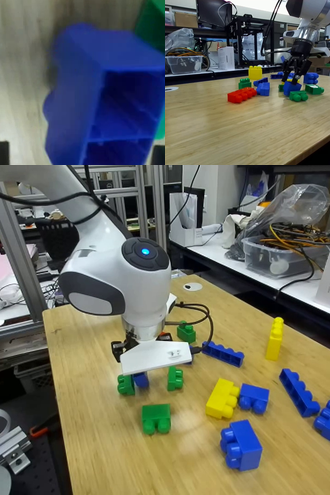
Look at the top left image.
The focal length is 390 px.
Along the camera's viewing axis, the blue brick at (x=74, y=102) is 164 mm out.
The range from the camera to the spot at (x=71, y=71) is 167 mm.
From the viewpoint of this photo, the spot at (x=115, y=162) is 184 mm away.
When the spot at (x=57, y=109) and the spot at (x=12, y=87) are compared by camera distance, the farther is the spot at (x=12, y=87).
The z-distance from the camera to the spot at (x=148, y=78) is 167 mm.
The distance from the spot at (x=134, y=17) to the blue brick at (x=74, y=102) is 58 mm.
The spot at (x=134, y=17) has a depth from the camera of 197 mm.
